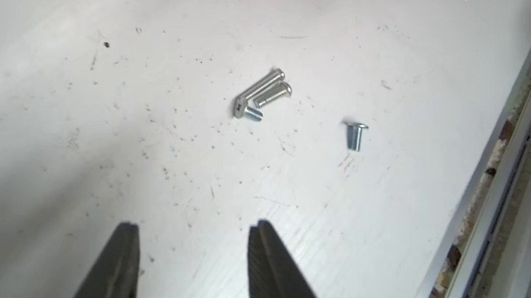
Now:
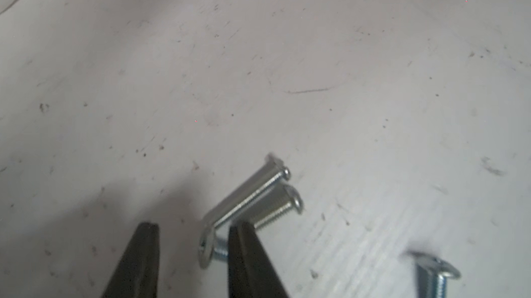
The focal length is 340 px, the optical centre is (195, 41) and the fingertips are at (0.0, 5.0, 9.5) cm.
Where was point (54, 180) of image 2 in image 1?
[148, 71]
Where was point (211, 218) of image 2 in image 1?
[241, 96]
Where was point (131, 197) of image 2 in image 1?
[194, 84]
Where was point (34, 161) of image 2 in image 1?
[135, 59]
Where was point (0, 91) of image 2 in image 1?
[110, 18]
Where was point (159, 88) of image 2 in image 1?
[207, 26]
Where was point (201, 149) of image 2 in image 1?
[233, 62]
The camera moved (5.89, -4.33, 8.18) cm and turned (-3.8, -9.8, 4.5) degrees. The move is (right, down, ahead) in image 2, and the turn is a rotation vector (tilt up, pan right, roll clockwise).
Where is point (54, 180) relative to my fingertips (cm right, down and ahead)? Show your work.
In image 1: (148, 71)
Lens distortion: small
Without the rotation = (148, 71) rotated by (3.8, 9.8, -4.5) degrees = (208, 49)
Shift in x = 208 - 54 = 154 px
Pixels from centre = 208 - 195 = 13 px
Depth = (focal length * move right - pixels from centre * move ahead) / shift = (340 * 5.89 - 13 * 8.18) / 154 = (2002.6 - 106.34) / 154 = 1896.26 / 154 = 12.3 cm
Right of the camera: about -5.1 cm
Down from the camera: about 4.7 cm
From the fingertips = (right, down, depth) - fingertips = (-5.1, 4.7, 12.3) - (0.0, 5.0, 9.5) = (-5.1, -0.3, 2.8) cm
Would closing now pinch that exact spot? no
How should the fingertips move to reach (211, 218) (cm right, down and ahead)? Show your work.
In image 1: (241, 96)
Lens distortion: small
Without the rotation = (241, 96) rotated by (3.8, 9.8, -4.5) degrees = (305, 69)
Shift in y = 69 - 218 = -149 px
Pixels from centre = 69 - 41 = 28 px
Depth = (focal length * move down - pixels from centre * move ahead) / shift = (340 * (-4.33) - 28 * 8.18) / (-149) = (-1472.2 - 229.04) / (-149) = -1701.24 / (-149) = 11.4 cm
Right of the camera: about 0.5 cm
Down from the camera: about 5.6 cm
From the fingertips = (right, down, depth) - fingertips = (0.5, 5.6, 11.4) - (0.0, 5.0, 9.5) = (0.5, 0.6, 1.9) cm
Would closing now pinch that exact spot? maybe
